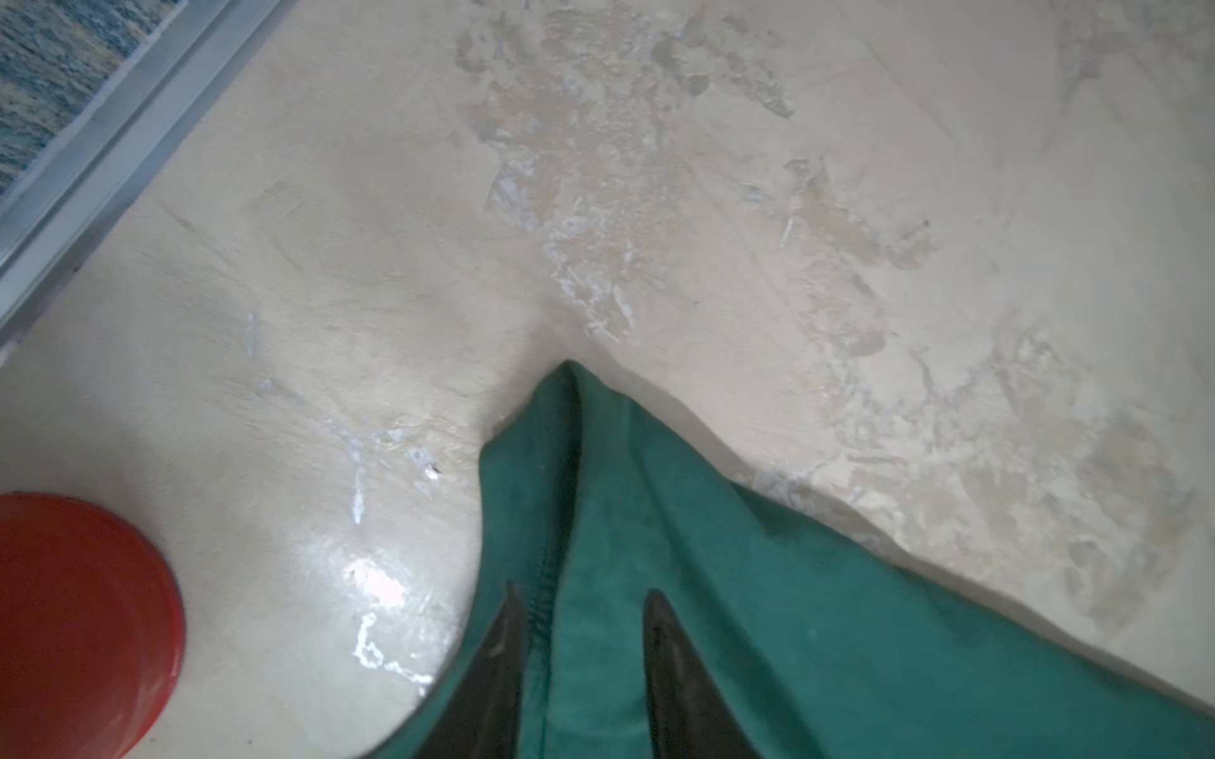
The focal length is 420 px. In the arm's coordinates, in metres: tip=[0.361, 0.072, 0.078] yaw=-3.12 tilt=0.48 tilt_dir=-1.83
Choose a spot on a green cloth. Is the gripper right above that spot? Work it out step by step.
Green cloth: pixel (858, 662)
Going straight down, the gripper lands at: (559, 520)
Gap right in the picture ≈ 0.125 m
Gap up in the picture ≈ -0.064 m
Picture right, in the arm's axes = (cos(yaw), sin(yaw)) = (cos(-3.12), sin(-3.12)) = (-1.000, -0.022)
Picture up, in the arm's axes = (-sin(yaw), cos(yaw)) = (0.022, -1.000)
Move = gap right × picture right + gap up × picture up = 0.125 × (-1.000, -0.022) + (-0.064) × (0.022, -1.000) = (-0.126, 0.061) m
Goal = tip + move = (0.361, 0.072) + (-0.126, 0.061) = (0.235, 0.133) m
Distance to move = √((-0.126)² + 0.061²) = 0.140 m
Lined up (within 0.02 m)? 0.140 ≥ 0.02, so no
